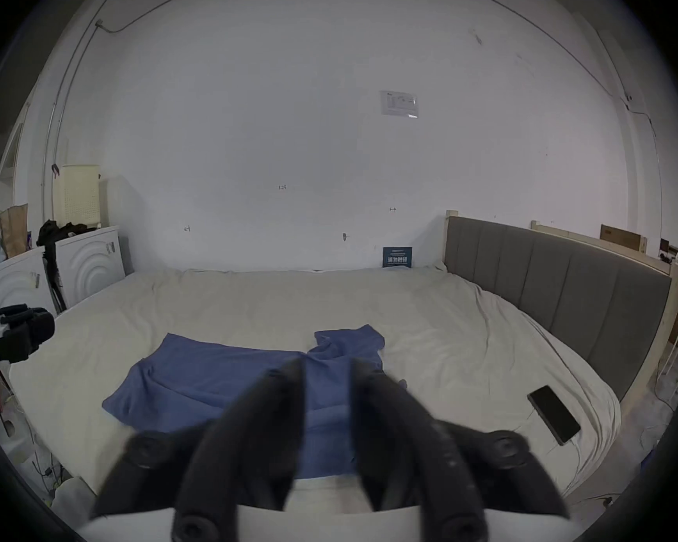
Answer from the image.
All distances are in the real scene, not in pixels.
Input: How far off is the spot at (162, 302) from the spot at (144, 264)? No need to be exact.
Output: approx. 87 centimetres
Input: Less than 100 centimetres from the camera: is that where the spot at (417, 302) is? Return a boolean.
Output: true
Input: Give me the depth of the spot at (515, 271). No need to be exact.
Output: approx. 60 centimetres
